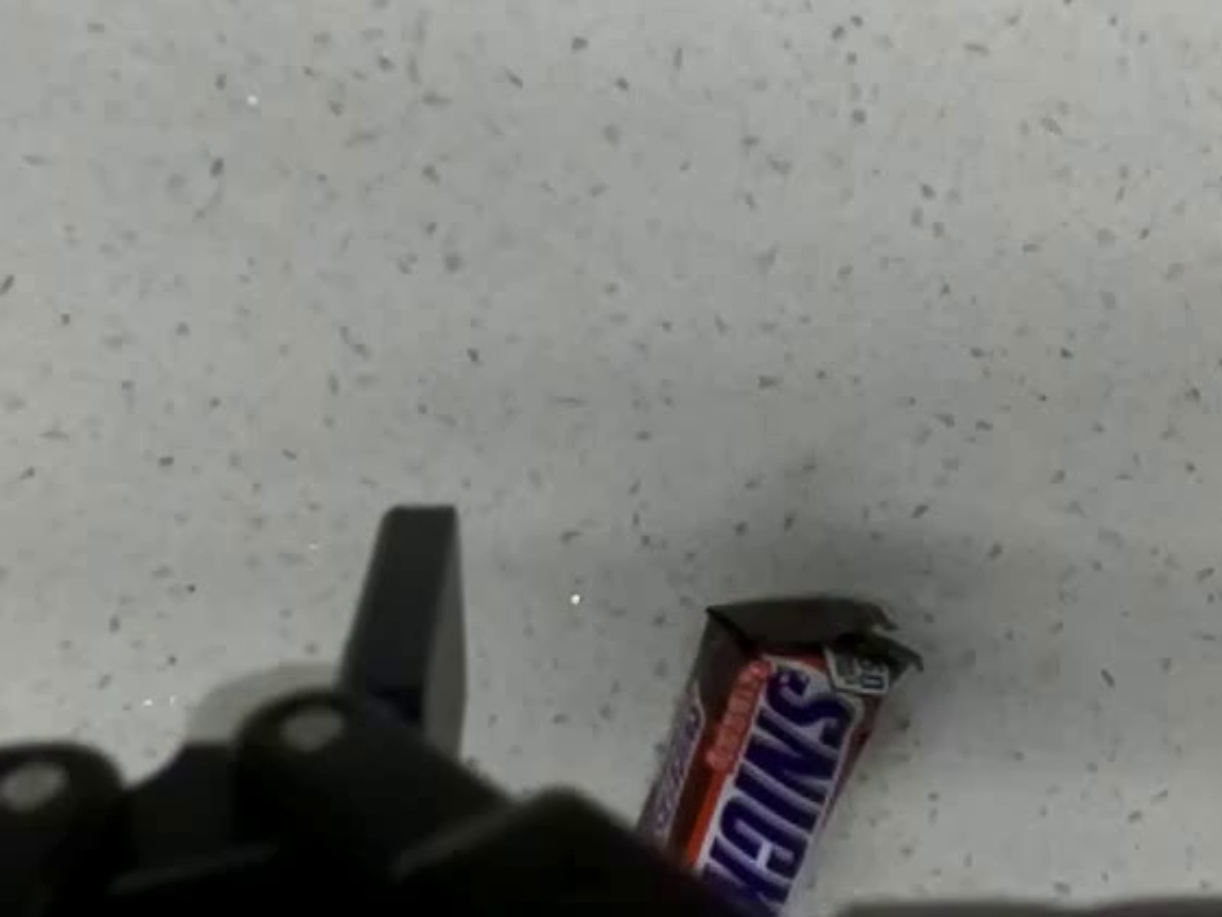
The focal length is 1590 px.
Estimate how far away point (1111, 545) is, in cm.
29.1
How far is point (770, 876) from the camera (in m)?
0.28
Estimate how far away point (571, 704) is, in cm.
29.2
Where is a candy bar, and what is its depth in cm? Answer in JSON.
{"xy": [785, 746], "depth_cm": 27.0}
